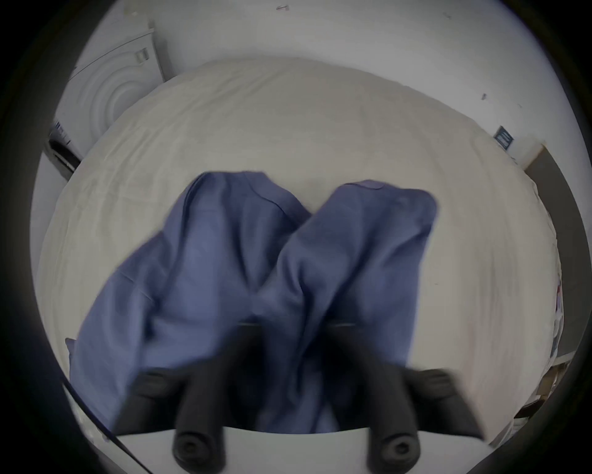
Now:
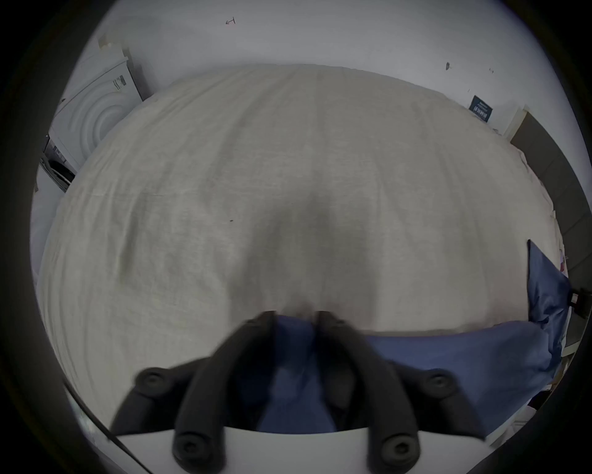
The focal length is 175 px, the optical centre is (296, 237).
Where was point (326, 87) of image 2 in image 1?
[417, 117]
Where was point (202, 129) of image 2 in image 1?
[334, 144]
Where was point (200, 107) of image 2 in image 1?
[290, 101]
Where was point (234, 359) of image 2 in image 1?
on the gripper
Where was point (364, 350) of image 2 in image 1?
on the gripper
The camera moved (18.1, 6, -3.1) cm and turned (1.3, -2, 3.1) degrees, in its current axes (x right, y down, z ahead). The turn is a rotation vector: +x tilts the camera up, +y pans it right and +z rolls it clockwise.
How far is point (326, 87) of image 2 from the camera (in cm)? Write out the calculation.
Match in image 1: (417, 117)
Lens distortion: too large to triangulate
Depth by eye: about 27.5 cm
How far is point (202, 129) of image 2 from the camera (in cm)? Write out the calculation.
Match in image 1: (334, 144)
Lens distortion: too large to triangulate
Depth by eye: about 20.3 cm
